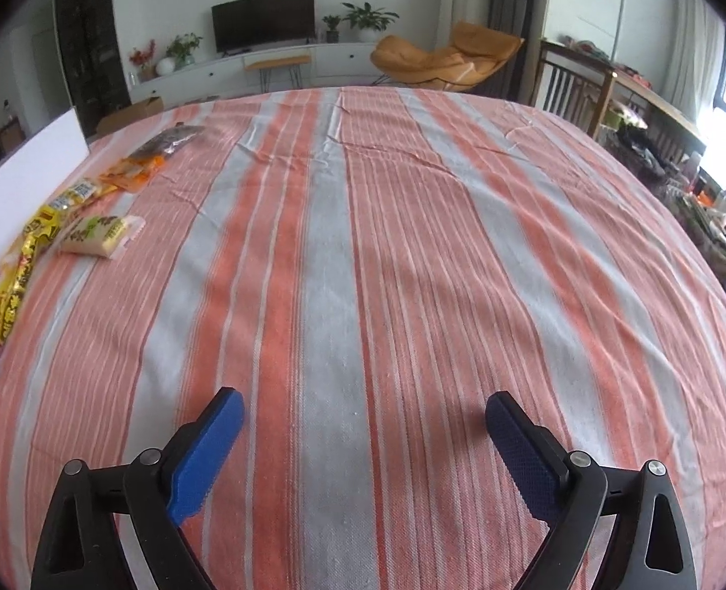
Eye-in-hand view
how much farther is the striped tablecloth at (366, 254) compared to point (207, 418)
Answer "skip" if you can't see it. about 7.6 cm
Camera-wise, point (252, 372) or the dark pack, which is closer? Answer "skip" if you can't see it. point (252, 372)
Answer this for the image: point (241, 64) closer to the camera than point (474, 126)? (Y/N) N
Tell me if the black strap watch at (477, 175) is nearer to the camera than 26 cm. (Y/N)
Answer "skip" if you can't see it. skip
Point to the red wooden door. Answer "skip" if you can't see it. skip
